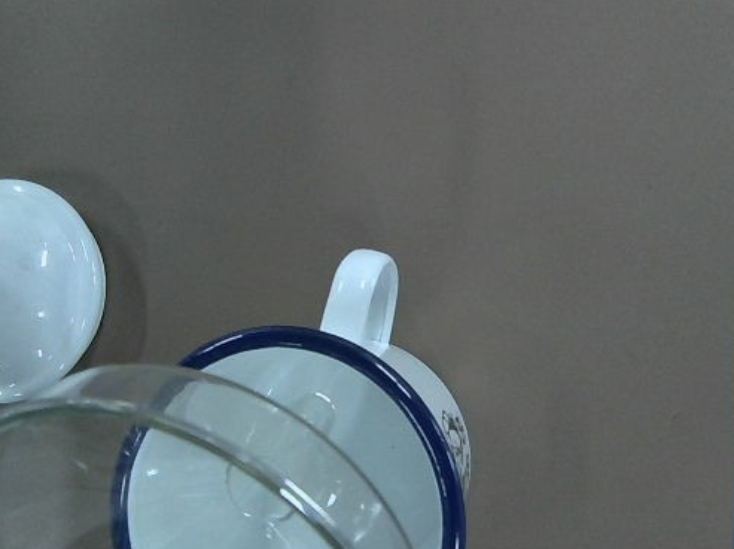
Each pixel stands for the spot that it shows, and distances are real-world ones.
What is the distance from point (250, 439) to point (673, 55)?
228 mm

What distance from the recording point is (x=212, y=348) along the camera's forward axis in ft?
0.710

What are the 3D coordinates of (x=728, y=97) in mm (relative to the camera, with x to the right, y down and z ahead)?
(144, -71, 275)

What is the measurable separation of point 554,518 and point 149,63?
0.906 ft

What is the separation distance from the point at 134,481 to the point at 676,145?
23.7 centimetres

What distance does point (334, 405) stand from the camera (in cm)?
20.9

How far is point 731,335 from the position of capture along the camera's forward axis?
27.0cm

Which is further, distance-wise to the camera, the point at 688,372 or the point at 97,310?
the point at 97,310

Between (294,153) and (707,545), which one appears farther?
(294,153)

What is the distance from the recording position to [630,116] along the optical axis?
28.3 centimetres

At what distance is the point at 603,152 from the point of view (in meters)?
0.285

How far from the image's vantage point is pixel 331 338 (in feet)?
0.684

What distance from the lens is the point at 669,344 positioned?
0.902 feet

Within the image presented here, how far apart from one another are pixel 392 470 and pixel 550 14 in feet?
0.668

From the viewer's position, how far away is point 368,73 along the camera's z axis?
0.310 m

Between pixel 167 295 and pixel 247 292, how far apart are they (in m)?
0.041

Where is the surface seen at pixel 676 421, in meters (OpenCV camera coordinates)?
(0.121, 0.058, 0.273)

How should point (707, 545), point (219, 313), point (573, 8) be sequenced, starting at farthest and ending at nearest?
point (219, 313) > point (573, 8) > point (707, 545)

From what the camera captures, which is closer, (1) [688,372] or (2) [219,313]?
(1) [688,372]

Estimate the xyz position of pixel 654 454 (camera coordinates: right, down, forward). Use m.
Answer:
(0.113, 0.071, 0.274)

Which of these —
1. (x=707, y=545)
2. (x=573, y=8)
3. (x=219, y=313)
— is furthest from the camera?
(x=219, y=313)

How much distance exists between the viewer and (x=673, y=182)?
0.278 metres

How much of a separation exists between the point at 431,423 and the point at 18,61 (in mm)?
293
